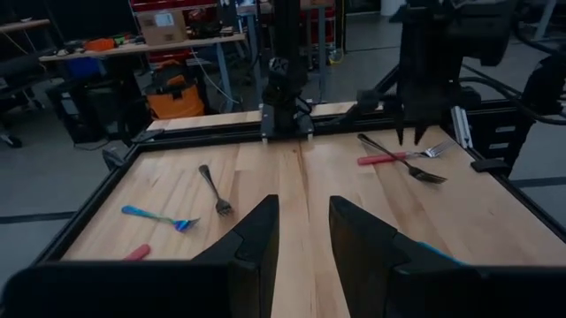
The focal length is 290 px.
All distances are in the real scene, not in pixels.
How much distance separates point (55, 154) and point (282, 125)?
2.865m

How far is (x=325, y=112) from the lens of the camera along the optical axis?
778 mm

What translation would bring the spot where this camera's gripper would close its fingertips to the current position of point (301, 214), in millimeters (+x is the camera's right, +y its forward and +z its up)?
(17, 361, -67)

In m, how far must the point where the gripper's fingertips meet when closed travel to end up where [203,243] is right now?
0.371

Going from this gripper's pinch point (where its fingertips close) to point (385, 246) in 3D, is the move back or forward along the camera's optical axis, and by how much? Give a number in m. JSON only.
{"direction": "back", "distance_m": 0.042}

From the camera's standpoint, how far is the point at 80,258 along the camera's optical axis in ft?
1.424

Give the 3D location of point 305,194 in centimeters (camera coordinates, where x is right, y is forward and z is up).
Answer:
(3.7, 51.1, -5.9)

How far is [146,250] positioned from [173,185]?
0.542ft

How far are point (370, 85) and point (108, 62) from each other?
2.732 meters

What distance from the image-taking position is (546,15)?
11.423 ft

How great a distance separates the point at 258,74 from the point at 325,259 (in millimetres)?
2475

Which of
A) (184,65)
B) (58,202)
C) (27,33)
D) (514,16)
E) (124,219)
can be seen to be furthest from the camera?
(27,33)

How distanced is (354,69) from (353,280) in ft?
12.662

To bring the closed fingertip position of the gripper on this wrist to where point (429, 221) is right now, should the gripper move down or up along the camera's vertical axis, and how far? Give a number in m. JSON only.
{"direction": "down", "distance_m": 0.072}

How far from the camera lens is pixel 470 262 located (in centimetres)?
36.7

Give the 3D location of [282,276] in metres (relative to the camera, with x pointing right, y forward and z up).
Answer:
(-0.003, 0.378, -0.152)

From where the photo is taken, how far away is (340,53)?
12.581 feet

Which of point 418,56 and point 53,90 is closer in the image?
point 418,56

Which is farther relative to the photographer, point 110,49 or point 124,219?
point 110,49

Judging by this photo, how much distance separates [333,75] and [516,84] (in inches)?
72.57

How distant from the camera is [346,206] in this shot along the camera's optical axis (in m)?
0.096

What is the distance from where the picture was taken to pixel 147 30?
2.432 m

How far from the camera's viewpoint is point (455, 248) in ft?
1.271

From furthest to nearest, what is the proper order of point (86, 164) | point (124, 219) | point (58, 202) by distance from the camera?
point (86, 164)
point (58, 202)
point (124, 219)

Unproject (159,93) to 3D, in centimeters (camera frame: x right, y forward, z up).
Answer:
(-108.0, 245.9, 59.1)

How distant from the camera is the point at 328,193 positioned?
0.507 metres
